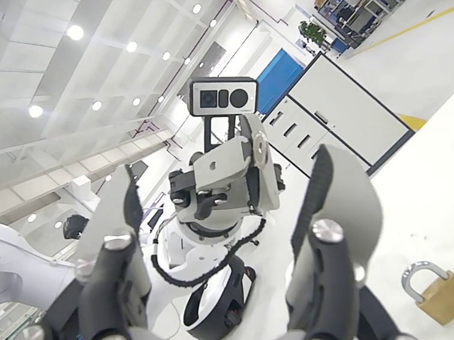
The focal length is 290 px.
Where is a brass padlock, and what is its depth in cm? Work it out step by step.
Pixel: (448, 296)
Edge pixels: (420, 308), (449, 271)
Apparent size = √((449 - 420)² + (308 - 271)²) = 47 px
Actual size ≈ 4.2 cm
Depth = focal length × actual size / apparent size = 290 × 4.2 / 47 = 25.9 cm
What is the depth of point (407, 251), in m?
0.34
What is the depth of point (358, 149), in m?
2.02
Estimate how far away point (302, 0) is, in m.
5.94
